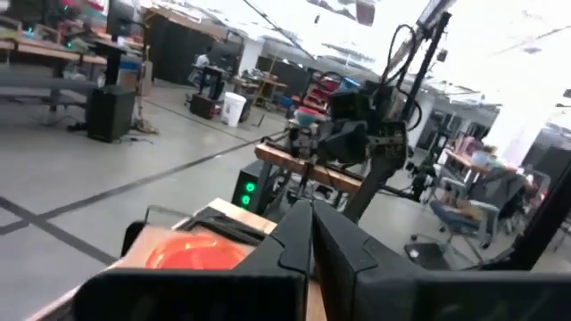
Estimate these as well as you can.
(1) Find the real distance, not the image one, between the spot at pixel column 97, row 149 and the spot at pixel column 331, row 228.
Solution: 12.2 ft
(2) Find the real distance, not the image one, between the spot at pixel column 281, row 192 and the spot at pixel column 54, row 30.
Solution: 10.3 ft
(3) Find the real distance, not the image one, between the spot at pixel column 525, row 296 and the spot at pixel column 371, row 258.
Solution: 0.1 ft
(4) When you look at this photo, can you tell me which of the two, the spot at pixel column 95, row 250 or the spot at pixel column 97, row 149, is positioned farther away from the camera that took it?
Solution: the spot at pixel column 97, row 149
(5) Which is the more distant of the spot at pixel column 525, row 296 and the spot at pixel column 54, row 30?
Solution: the spot at pixel column 54, row 30
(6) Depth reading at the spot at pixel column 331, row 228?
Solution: 0.3 ft
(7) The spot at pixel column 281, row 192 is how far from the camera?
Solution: 8.7 ft
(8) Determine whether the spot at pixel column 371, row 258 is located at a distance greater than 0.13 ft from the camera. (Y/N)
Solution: Y
